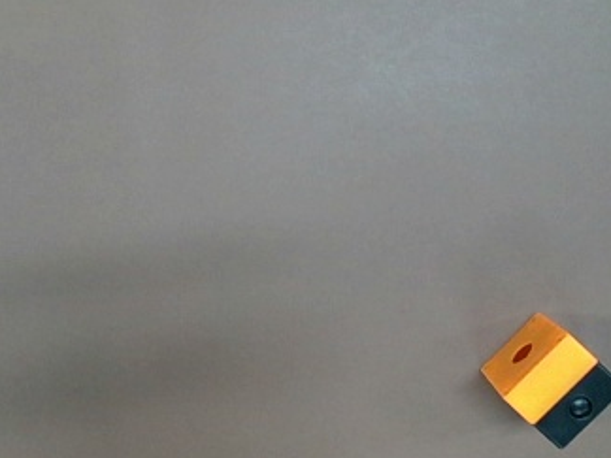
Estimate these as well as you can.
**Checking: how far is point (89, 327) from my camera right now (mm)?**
631 millimetres

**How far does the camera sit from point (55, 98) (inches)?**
23.9 inches

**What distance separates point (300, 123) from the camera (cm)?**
61.1 centimetres

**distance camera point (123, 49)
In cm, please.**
60.2 centimetres

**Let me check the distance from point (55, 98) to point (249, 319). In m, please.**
0.249 metres

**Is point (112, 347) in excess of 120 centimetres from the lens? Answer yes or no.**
No

